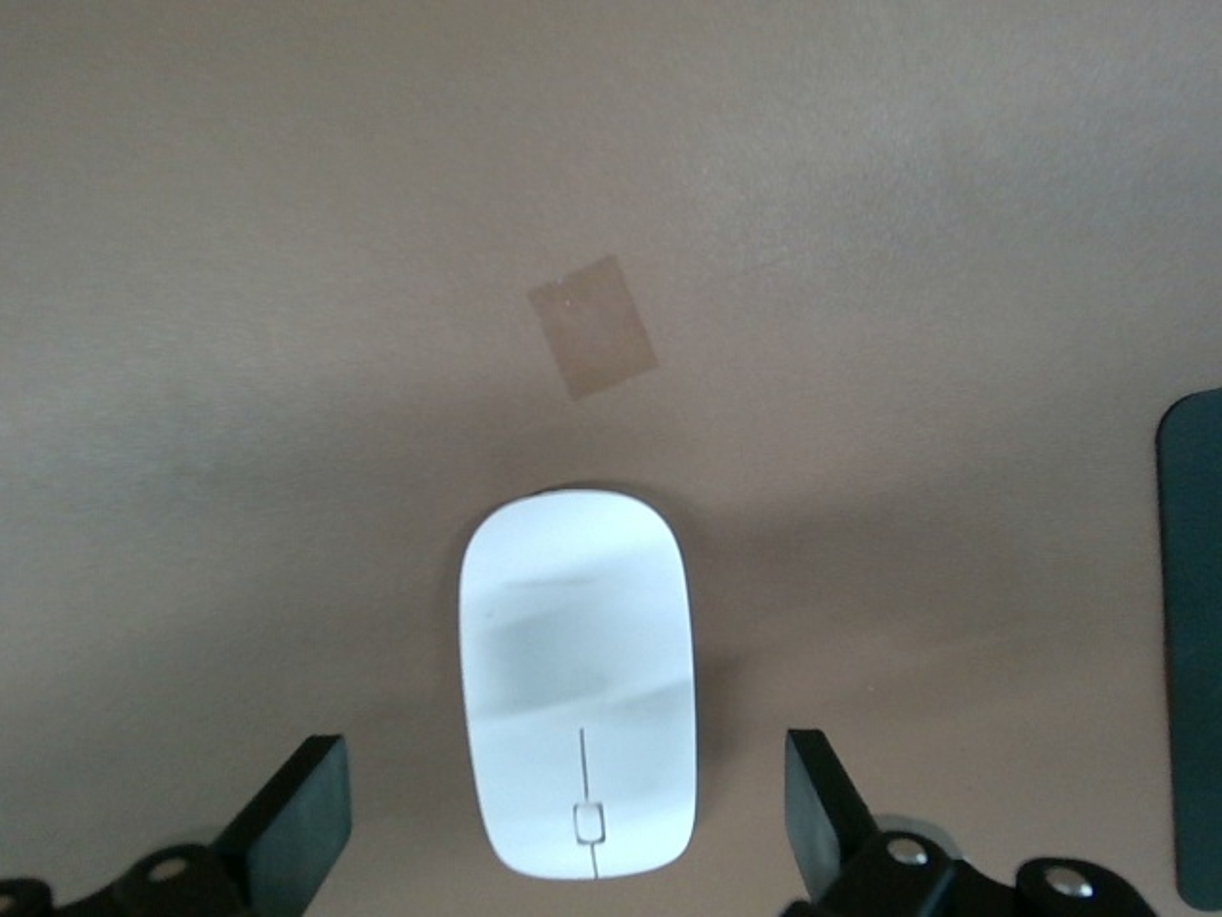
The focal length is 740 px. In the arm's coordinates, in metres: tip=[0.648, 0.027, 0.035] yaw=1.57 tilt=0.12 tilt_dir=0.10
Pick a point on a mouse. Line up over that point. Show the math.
Mouse: at (575, 610)
Where the gripper would land: (575, 689)
Error right in the picture ~ 0.001 m
Error up in the picture ~ 0.021 m
Picture right, in the arm's axes = (cos(yaw), sin(yaw)) = (cos(1.57), sin(1.57)) = (0.001, 1.000)
Picture up, in the arm's axes = (-sin(yaw), cos(yaw)) = (-1.000, 0.001)
Move = error right * picture right + error up * picture up = 0.001 * (0.001, 1.000) + 0.021 * (-1.000, 0.001) = (-0.021, 0.001) m
New position = tip + move = (0.648, 0.027) + (-0.021, 0.001) = (0.627, 0.028) m
Length of the move = sqrt((-0.021)**2 + 0.001**2) = 0.021 m
Already lined up (within 0.02 m)? 0.021 >= 0.02, so no
